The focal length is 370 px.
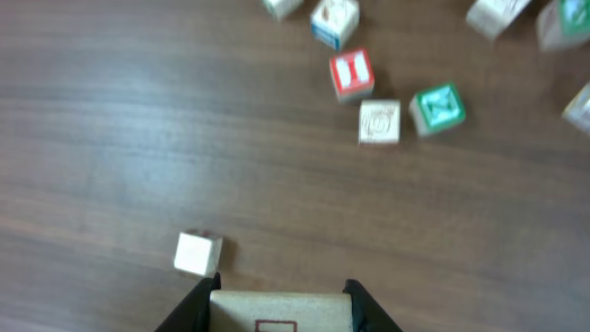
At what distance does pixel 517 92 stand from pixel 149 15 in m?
0.35

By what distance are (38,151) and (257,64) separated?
0.25 metres

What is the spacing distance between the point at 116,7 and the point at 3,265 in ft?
0.96

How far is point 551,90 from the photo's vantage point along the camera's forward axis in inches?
12.00

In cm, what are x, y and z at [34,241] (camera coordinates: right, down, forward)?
(-26.8, 7.7, 36.4)

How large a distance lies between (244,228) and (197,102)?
12.8 cm

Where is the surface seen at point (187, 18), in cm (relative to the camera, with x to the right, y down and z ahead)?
(-10.6, -14.6, 35.6)

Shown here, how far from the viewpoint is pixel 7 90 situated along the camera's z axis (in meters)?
0.38

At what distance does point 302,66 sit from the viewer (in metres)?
0.34

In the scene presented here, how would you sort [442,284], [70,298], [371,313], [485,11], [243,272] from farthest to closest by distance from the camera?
[70,298] > [243,272] > [442,284] > [485,11] > [371,313]

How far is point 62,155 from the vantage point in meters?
0.37

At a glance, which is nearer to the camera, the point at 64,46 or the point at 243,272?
the point at 243,272

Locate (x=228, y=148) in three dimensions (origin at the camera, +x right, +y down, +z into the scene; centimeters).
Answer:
(-6.2, -1.6, 34.0)

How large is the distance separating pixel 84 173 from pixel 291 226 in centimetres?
21.8

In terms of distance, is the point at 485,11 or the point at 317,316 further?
the point at 485,11

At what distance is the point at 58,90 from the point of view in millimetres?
372

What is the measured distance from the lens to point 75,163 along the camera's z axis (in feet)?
1.19

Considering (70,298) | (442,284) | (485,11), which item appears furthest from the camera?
(70,298)

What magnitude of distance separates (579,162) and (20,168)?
0.52m

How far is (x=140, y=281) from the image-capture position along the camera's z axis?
34.5 centimetres

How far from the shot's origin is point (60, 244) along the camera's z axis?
14.17 inches

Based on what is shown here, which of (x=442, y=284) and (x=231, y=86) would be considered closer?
(x=442, y=284)

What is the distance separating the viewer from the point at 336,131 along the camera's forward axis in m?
0.33
